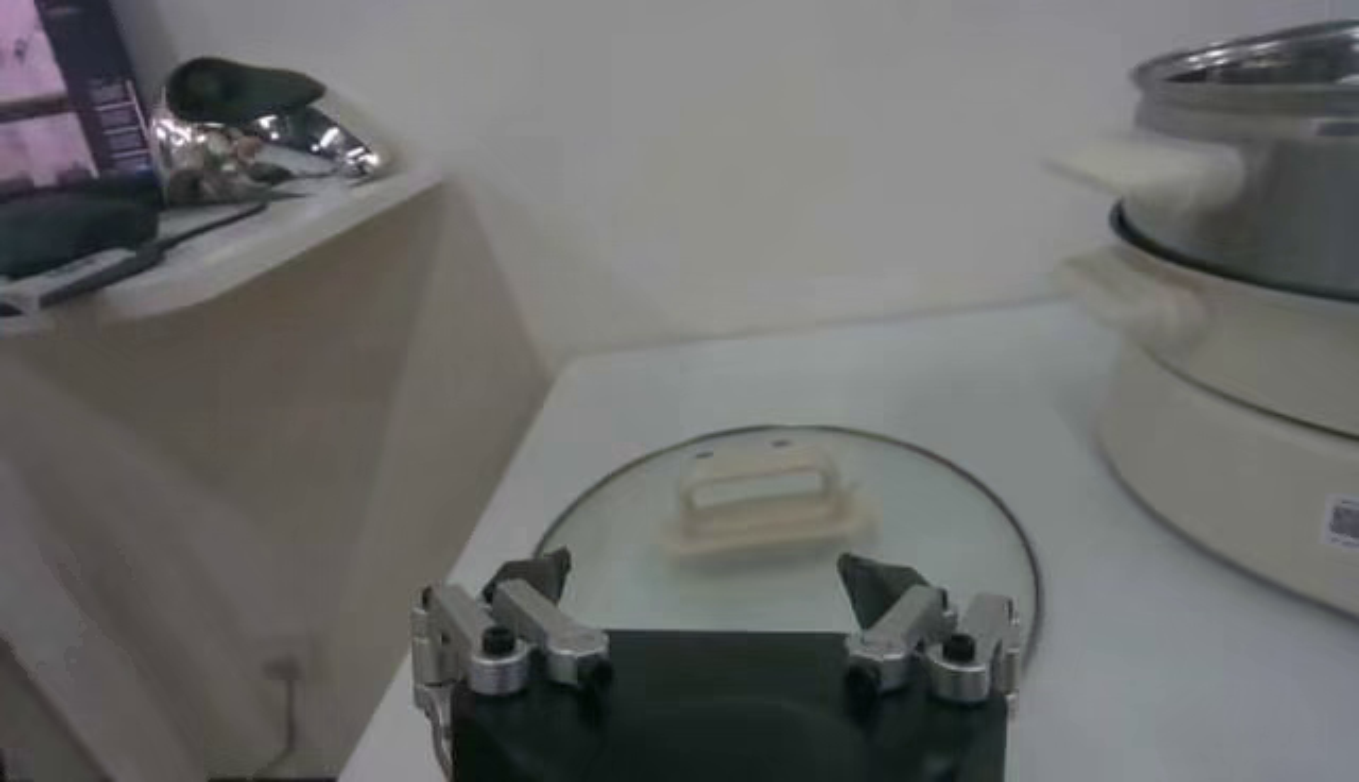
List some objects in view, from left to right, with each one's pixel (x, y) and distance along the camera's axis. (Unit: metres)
1. shiny silver object: [319, 145], 0.560 m
2. glass pot lid: [735, 530], 0.370 m
3. white electric steamer pot: [1230, 283], 0.279 m
4. shiny silver object: [1285, 103], 0.249 m

